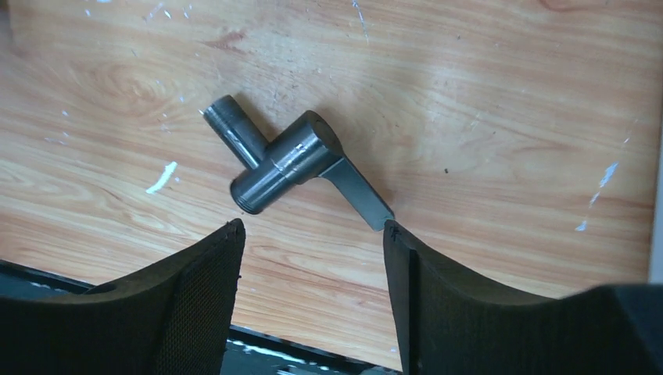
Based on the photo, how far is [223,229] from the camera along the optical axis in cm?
13.1

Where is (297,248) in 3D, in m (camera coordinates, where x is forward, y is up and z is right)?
(0.225, -0.042, -0.021)

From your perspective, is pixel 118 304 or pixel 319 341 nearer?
pixel 118 304

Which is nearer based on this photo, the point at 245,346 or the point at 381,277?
the point at 381,277

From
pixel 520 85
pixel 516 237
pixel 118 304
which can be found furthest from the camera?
pixel 516 237

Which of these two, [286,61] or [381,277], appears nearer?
[286,61]

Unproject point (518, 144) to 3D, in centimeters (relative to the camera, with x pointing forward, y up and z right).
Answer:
(17.9, 2.2, 10.2)

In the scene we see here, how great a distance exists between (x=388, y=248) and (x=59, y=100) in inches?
8.85

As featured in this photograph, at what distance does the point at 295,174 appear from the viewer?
0.573ft

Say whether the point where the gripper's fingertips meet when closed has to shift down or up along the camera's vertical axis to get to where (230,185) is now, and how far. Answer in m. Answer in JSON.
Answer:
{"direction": "up", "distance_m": 0.020}

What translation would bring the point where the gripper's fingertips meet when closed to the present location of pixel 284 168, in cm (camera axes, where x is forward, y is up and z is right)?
(2.5, 2.8, -1.7)

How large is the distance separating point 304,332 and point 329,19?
212mm

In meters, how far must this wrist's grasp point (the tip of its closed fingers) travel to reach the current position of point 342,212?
0.063

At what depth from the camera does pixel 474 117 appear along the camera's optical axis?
178 mm

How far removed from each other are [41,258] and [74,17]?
193 millimetres

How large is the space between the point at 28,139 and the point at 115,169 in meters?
0.064

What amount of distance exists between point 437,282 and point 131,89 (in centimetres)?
20.5

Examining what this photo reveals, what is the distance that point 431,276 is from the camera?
8.5cm

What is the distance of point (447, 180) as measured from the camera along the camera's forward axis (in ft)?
0.631

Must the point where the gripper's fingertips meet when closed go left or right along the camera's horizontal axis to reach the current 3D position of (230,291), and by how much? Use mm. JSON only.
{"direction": "left", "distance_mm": 31}

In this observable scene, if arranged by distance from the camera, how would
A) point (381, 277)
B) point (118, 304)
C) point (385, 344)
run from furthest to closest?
point (385, 344) → point (381, 277) → point (118, 304)

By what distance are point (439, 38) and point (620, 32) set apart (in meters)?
0.081

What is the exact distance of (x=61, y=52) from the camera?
19.9 cm

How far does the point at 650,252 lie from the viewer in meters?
0.189

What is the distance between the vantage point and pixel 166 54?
190 mm

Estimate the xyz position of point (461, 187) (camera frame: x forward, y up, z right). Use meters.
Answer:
(0.192, -0.001, 0.077)

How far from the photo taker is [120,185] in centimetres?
22.8
